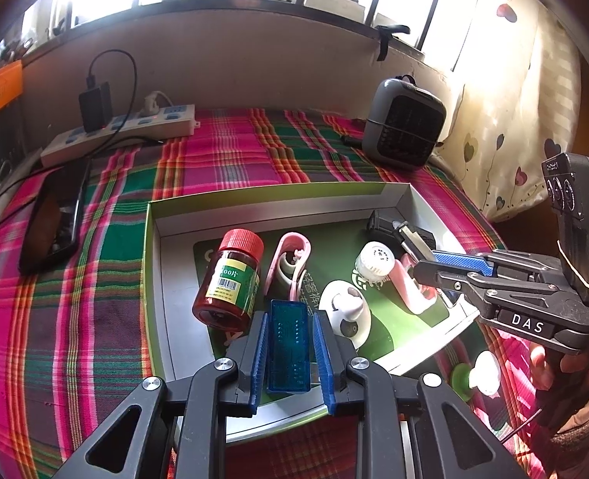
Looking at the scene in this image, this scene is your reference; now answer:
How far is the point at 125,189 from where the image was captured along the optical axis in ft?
0.617

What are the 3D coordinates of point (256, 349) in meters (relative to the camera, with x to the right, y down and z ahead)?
(-0.015, 0.043, 0.086)

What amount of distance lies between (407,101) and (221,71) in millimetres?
291

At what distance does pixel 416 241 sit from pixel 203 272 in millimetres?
157

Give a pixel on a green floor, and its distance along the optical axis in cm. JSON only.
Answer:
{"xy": [392, 316], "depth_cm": 15.7}

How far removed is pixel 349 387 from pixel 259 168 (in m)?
0.226

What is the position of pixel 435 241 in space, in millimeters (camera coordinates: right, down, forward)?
(137, 0, 204)

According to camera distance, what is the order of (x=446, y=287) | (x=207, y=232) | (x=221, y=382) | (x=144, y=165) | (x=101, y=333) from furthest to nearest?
1. (x=144, y=165)
2. (x=207, y=232)
3. (x=446, y=287)
4. (x=101, y=333)
5. (x=221, y=382)

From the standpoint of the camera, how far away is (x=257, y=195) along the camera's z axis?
169mm

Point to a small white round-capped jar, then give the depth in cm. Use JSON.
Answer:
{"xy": [375, 262], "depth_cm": 16.3}

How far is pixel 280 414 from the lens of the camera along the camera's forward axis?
100 millimetres

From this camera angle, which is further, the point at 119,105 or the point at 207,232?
the point at 119,105

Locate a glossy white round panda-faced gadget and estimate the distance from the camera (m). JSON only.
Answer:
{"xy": [345, 311], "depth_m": 0.126}

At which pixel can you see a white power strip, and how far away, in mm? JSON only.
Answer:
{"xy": [122, 130], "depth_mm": 230}

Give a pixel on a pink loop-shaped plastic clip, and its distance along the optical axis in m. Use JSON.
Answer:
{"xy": [289, 264], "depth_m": 0.151}

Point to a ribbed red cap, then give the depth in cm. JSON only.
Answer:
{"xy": [242, 242], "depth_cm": 13.7}

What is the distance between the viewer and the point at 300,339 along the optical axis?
0.119 metres

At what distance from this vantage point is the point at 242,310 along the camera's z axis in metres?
0.111

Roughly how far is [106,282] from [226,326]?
3.72 inches

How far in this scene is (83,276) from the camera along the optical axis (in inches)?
4.81

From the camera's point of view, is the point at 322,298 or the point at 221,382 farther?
the point at 322,298

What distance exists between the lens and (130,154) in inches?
8.98

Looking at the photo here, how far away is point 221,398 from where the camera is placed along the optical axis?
2.40 inches
